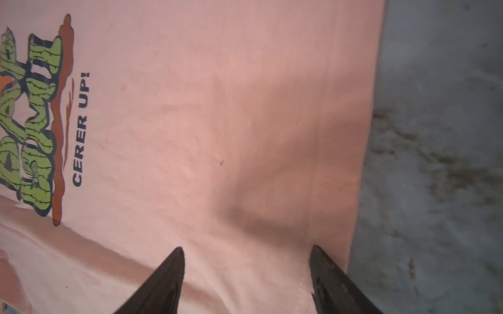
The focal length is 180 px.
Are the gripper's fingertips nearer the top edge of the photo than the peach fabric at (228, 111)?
Nope.
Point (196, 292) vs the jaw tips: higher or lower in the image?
Lower.
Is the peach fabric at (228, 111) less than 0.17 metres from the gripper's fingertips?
Yep.
